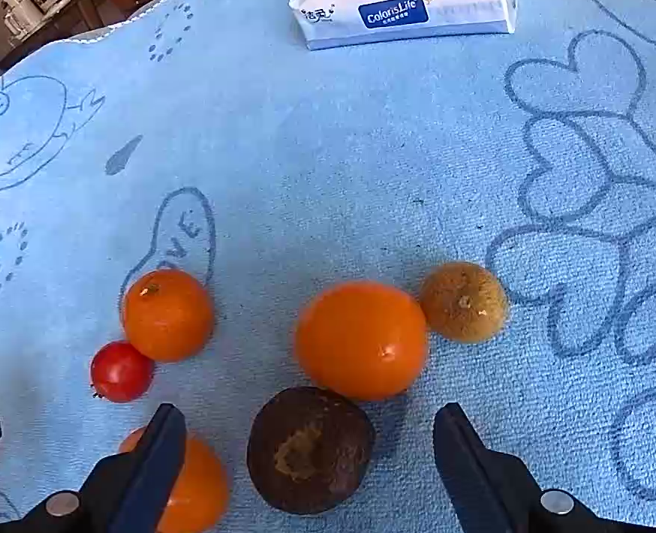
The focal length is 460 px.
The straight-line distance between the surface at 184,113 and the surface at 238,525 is 25.4 cm.
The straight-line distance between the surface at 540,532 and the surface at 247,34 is 35.2 cm.
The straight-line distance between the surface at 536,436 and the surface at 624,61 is 17.8 cm.
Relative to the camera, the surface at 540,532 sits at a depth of 6.7 cm.
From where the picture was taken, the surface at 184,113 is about 29.0 cm away.
